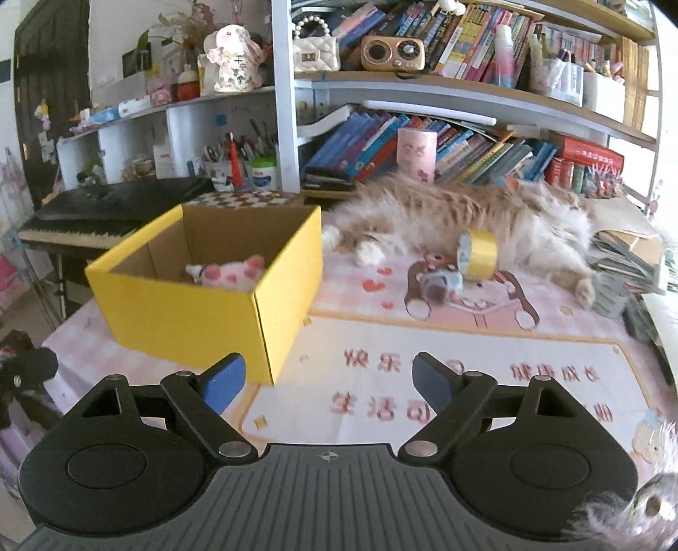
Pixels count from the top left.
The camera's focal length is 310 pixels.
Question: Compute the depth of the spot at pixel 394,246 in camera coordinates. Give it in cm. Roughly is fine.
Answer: 54

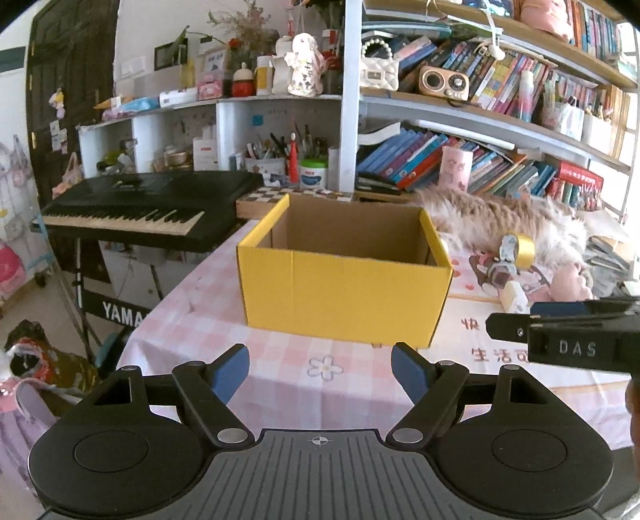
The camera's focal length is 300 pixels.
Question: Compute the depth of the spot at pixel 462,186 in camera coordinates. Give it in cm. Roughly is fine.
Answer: 70

